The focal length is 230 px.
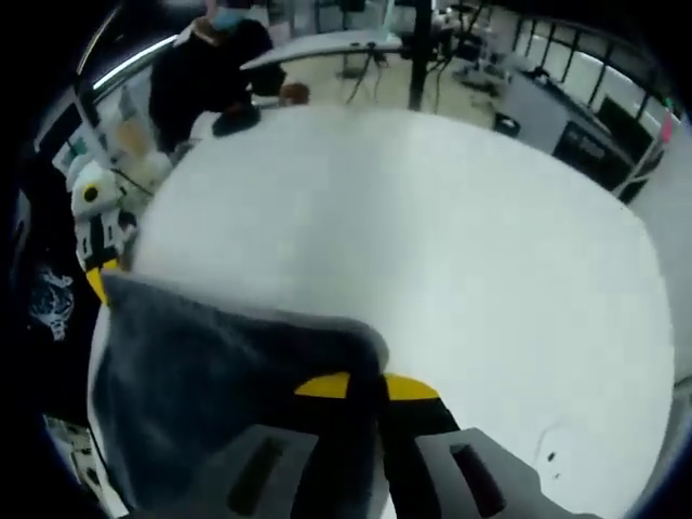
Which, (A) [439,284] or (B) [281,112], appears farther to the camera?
(B) [281,112]

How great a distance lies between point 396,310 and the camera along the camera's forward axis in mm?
171

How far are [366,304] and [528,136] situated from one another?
2214mm

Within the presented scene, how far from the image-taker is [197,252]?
0.645 feet

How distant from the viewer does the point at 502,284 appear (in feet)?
0.590

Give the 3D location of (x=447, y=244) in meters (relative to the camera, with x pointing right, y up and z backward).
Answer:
(0.079, 0.023, -0.198)

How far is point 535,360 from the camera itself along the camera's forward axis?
147mm

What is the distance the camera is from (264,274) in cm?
18.5

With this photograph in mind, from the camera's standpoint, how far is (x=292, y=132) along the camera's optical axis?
0.951 feet

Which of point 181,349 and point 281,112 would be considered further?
point 281,112

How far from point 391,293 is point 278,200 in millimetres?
151

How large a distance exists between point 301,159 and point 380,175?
102mm

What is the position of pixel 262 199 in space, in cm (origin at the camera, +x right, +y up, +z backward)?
(-10.7, 7.7, -22.5)

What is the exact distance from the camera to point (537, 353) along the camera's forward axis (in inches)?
5.88

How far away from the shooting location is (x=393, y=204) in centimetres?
21.8

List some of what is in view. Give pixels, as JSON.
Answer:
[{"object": "towel", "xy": [205, 368]}]

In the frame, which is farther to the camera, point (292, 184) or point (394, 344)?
point (292, 184)

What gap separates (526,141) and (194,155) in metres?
2.259
